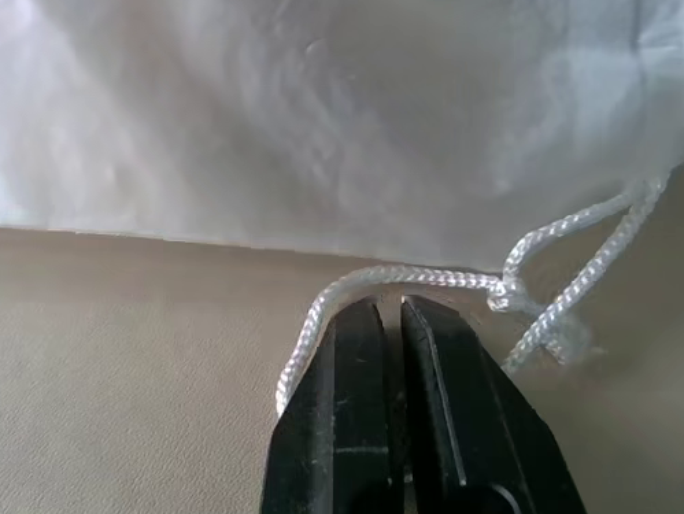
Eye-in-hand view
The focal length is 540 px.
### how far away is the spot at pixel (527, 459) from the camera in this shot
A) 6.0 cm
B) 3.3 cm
A) 6.0 cm

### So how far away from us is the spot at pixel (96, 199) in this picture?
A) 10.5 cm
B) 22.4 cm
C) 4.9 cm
A) 10.5 cm

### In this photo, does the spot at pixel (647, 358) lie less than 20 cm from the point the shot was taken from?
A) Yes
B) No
A) Yes

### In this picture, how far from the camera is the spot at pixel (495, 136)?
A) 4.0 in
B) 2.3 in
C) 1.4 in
A) 4.0 in

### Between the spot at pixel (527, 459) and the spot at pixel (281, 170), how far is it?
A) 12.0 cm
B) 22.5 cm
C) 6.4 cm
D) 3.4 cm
C) 6.4 cm

